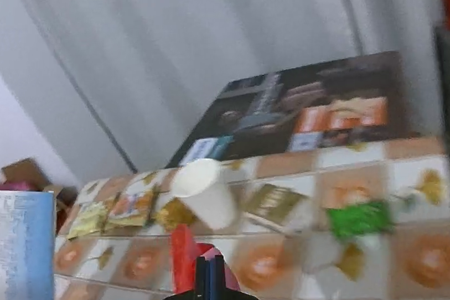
The actual distance between the tipped white paper cup at (210,192) and the dark box at (304,109) is close to 39 cm.
Side to side, the width of the tipped white paper cup is about 7 cm.
The range from the camera to the green packet is 36 cm.
In real life, the tipped white paper cup is about 10 cm long.
Between the dark box and the tipped white paper cup, the one lying at greater depth is the dark box.
